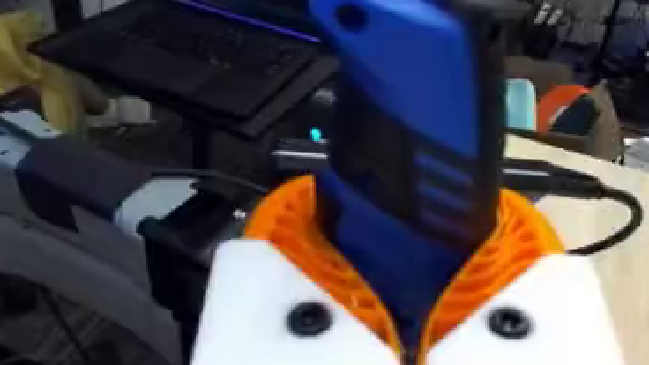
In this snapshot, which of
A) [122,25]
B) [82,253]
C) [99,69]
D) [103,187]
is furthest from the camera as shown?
[122,25]

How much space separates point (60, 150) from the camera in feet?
1.445

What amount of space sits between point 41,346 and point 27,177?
134.8 cm

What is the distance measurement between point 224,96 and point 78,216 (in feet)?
1.400

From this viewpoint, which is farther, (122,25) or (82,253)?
(122,25)

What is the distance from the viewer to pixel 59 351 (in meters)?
1.619

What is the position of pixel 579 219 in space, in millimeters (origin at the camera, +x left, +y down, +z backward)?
(-295, 44, -727)

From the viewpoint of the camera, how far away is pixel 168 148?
212.8cm

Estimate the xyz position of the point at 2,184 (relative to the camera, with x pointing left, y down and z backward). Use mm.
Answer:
(207, 0, -445)

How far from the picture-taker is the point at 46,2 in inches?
87.14

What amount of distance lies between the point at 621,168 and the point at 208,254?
65.7 centimetres

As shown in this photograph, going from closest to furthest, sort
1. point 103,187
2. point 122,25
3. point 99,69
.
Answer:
point 103,187 → point 99,69 → point 122,25

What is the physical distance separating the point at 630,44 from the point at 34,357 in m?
2.431

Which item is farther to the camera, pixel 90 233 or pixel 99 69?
pixel 99 69

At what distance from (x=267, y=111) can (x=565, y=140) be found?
442 mm

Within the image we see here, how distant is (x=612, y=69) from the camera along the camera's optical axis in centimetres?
242.8

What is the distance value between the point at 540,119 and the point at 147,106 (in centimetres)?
154.6

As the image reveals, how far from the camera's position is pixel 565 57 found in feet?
8.209

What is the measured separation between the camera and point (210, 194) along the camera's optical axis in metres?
0.413

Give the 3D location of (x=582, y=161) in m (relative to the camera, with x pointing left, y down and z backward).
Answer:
(-0.341, -0.027, -0.821)

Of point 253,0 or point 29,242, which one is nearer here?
point 29,242

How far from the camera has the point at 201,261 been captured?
1.190ft

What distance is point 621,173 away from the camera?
81.7 cm
